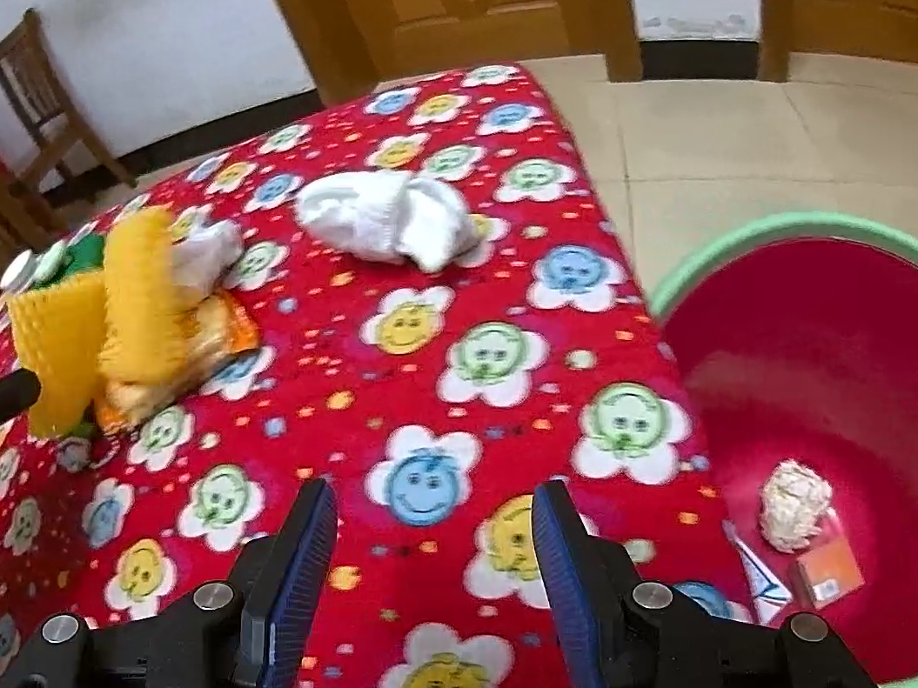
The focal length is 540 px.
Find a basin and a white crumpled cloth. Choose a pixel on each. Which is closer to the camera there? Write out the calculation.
Basin: at (887, 386), depth ≈ 25.9 cm
White crumpled cloth: at (391, 217), depth ≈ 22.6 cm
Compare the depths: 22.6 < 25.9
Closer to the camera: white crumpled cloth
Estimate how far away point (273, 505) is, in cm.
19.6
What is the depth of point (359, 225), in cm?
23.0
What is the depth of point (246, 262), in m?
0.30
